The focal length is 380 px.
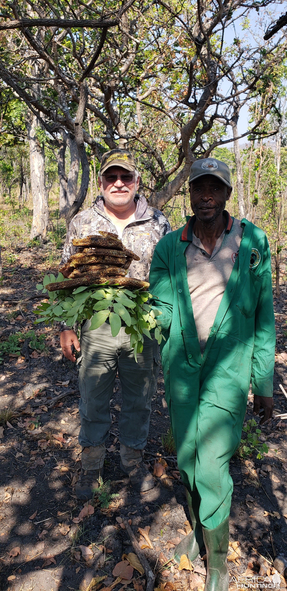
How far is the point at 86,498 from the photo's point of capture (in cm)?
284

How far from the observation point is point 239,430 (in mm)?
2090

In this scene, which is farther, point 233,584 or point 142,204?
point 142,204

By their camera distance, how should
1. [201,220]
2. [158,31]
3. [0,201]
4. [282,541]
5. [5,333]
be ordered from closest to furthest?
[201,220] → [282,541] → [5,333] → [158,31] → [0,201]

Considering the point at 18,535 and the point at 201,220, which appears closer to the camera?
the point at 201,220

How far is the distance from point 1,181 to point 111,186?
66.7 ft

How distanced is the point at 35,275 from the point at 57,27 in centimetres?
439

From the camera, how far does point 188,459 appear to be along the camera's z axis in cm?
212

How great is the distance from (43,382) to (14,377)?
0.36 metres

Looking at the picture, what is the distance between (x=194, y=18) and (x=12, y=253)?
261 inches

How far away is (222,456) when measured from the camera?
199cm

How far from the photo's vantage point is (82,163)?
17.9 feet

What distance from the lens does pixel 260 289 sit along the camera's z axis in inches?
83.7

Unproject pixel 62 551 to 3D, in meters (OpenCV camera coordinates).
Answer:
(-0.52, 1.64, 2.45)

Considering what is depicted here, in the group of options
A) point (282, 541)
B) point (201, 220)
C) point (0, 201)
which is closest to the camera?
point (201, 220)

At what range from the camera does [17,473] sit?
3098 millimetres

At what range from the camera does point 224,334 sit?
6.63ft

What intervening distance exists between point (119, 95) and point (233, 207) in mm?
7637

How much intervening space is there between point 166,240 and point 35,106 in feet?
20.8

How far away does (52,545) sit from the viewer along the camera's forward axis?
250 centimetres

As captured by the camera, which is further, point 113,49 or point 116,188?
point 113,49

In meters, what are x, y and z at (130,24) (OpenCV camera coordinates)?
(-0.23, -4.70, 6.61)

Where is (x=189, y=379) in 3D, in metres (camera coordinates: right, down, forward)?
(0.25, 0.46, 2.09)
